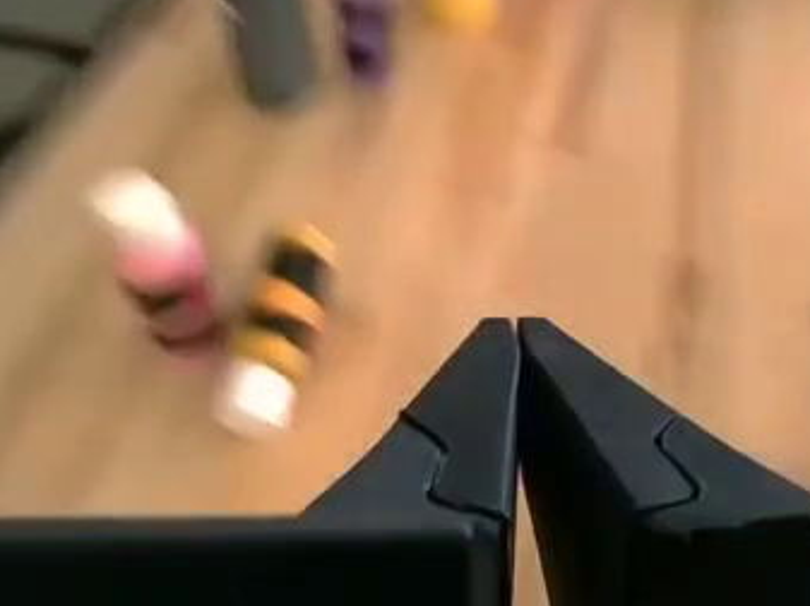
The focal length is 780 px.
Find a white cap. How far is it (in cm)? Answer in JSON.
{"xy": [258, 395], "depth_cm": 33.0}
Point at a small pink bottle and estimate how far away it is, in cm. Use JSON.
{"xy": [162, 258], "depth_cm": 31.2}
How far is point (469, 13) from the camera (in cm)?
53.8
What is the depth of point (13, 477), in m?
0.328
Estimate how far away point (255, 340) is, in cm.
34.2
